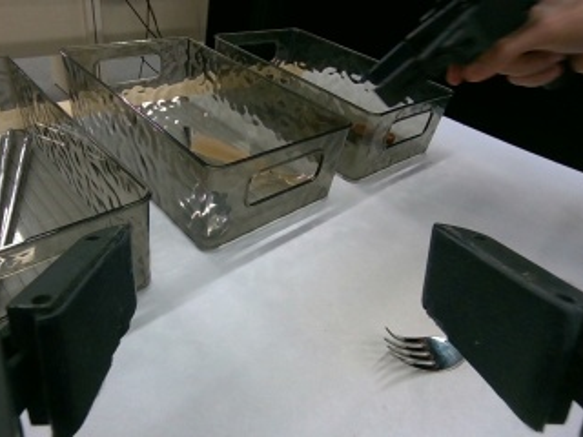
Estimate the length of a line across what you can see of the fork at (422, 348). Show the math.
Real span ≈ 2.2 cm
Edge pixels: (419, 369), (424, 336)
Apparent span = √((424 − 419)² + (369 − 336)²) = 33 px
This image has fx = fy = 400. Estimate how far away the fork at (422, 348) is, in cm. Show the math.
Depth = focal length × real span / apparent span = 400 × 2.2 / 33 = 26.7 cm
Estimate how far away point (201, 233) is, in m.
0.296
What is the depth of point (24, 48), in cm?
104.7
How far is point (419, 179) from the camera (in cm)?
43.4
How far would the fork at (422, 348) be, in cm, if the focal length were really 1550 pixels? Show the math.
Depth = focal length × real span / apparent span = 1550 × 2.2 / 33 = 103.3 cm
